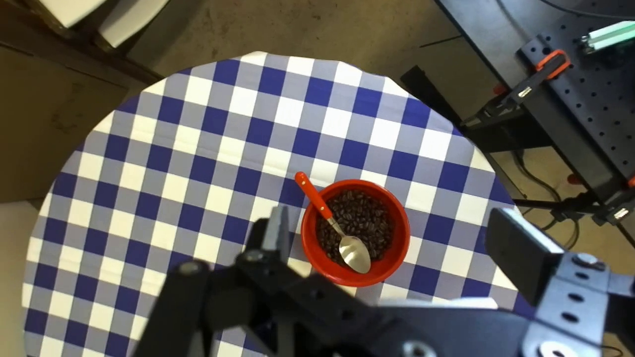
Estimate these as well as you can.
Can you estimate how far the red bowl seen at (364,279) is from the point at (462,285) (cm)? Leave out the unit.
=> 16.3
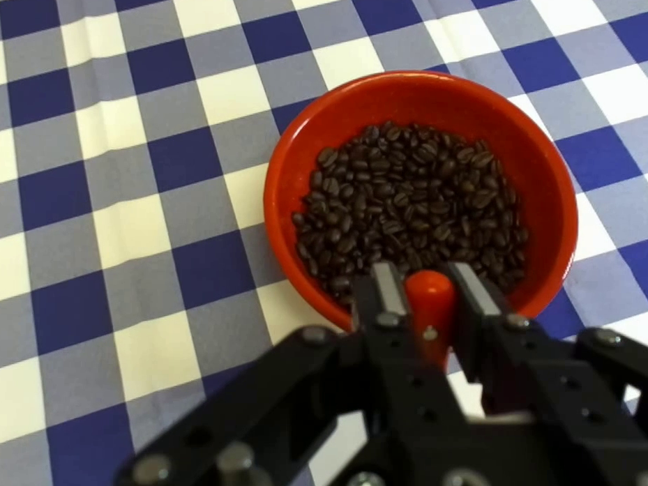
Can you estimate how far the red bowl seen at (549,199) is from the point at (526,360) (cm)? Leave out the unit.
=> 20.3
